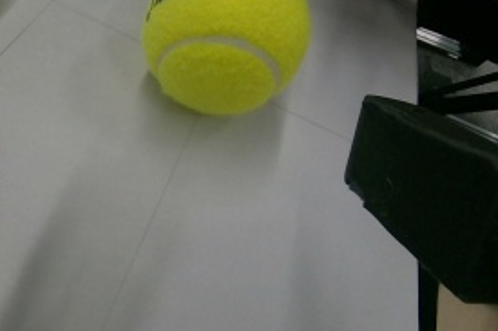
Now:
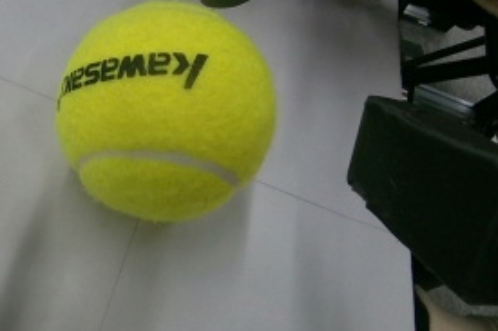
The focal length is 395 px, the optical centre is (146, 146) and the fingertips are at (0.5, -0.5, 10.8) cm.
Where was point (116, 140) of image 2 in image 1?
[195, 28]
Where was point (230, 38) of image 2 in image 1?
out of view
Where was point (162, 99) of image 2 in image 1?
out of view
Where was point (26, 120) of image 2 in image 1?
[108, 47]
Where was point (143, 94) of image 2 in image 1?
out of view
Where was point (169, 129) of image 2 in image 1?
[234, 19]
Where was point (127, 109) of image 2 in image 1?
[205, 5]
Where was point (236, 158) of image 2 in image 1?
[279, 49]
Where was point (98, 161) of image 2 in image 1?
[179, 49]
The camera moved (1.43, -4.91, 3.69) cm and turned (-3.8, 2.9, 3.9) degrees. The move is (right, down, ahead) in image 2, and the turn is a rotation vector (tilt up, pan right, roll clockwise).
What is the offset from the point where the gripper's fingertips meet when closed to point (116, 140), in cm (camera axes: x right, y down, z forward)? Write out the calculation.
In image 1: (195, 28)
Lens distortion: small
With the camera's turn undone = (195, 28) rotated by (3.8, -2.9, -3.9) degrees = (167, -3)
Disparity in y = -3 - 140 = -143 px
Pixels from centre = -3 - 146 = -149 px
Depth = (focal length * move down - pixels from centre * move ahead) / disparity = (395 * (-4.91) - (-149) * 3.69) / (-143) = (-1939.45 - (-549.81)) / (-143) = -1389.64 / (-143) = 9.7 cm
Right of the camera = (x - centre x) * depth / focal length = (116 - 146) * 9.7 / 395 = -0.7 cm
Down from the camera = (y - centre y) * depth / focal length = (140 - 146) * 9.7 / 395 = -0.1 cm
Offset = (right, down, depth) - fingertips = (-0.7, -0.1, 9.7) - (0.5, -0.5, 10.8) = (-1.2, 0.4, -1.1) cm
Would the fingertips close on that exact spot? yes
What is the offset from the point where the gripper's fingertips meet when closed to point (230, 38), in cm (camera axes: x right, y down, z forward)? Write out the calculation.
In image 1: out of view, so can't triangulate
Estimated depth: about 10.3 cm
Right of the camera = (x - centre x) * depth / focal length = (230 - 146) * 10.3 / 395 = 2.2 cm
Down from the camera = (y - centre y) * depth / focal length = (38 - 146) * 10.3 / 395 = -2.8 cm
Offset = (right, down, depth) - fingertips = (2.2, -2.8, 10.3) - (0.5, -0.5, 10.8) = (1.7, -2.3, -0.5) cm
Would the fingertips close on that exact spot? no
